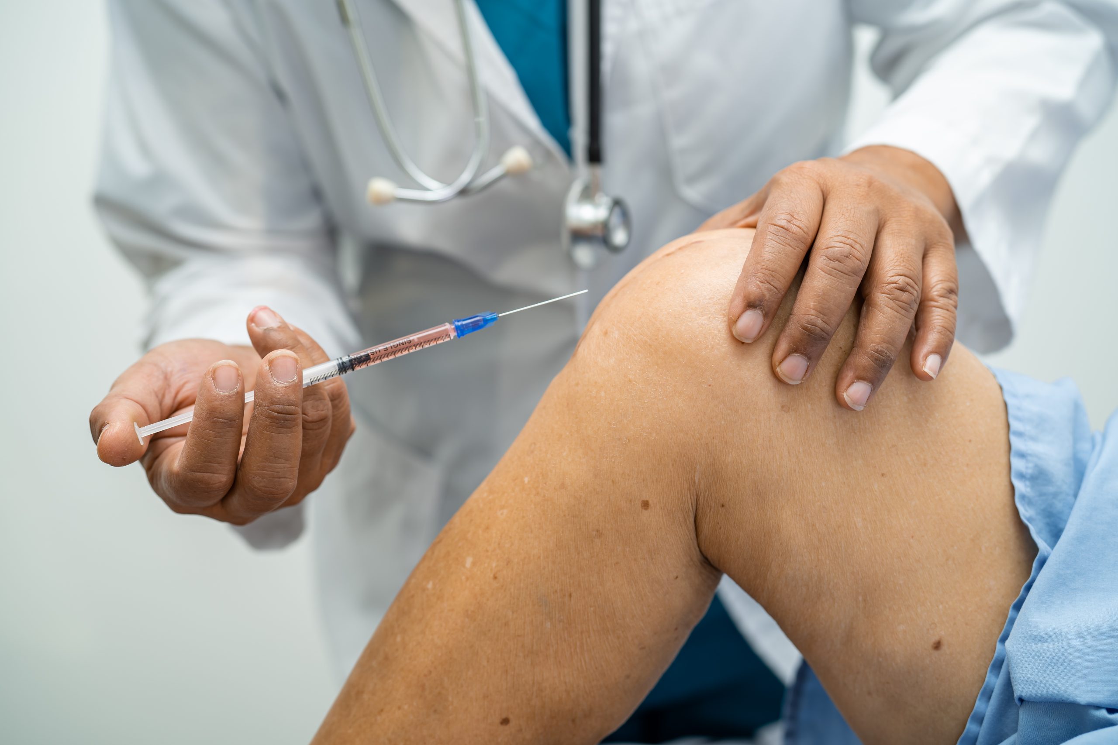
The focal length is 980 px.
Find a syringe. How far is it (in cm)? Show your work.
Pixel: (374, 356)
Opposite edges: (139, 434), (585, 290)
Apparent size = √((585 - 139)² + (434 - 290)²) = 469 px
True size ≈ 18.9 cm
Depth = focal length · true size / apparent size = 980 · 18.9 / 469 = 39.5 cm
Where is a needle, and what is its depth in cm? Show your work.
Pixel: (543, 303)
Opposite edges: (498, 315), (589, 290)
Apparent size = √((589 - 498)² + (315 - 290)²) = 94 px
True size ≈ 3.5 cm
Depth = focal length · true size / apparent size = 980 · 3.5 / 94 = 36.5 cm
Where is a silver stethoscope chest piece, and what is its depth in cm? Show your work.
Pixel: (594, 222)
Opposite edges: (591, 169), (597, 264)
Apparent size = √((597 - 591)² + (264 - 169)²) = 95 px
True size ≈ 4.6 cm
Depth = focal length · true size / apparent size = 980 · 4.6 / 95 = 47.5 cm
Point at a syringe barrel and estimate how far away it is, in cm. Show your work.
Pixel: (396, 348)
Opposite edges: (304, 381), (454, 328)
Apparent size = √((454 - 304)² + (381 - 328)²) = 159 px
True size ≈ 6.4 cm
Depth = focal length · true size / apparent size = 980 · 6.4 / 159 = 39.4 cm
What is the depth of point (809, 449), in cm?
33.2
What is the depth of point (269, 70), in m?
0.529
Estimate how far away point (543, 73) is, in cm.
53.3
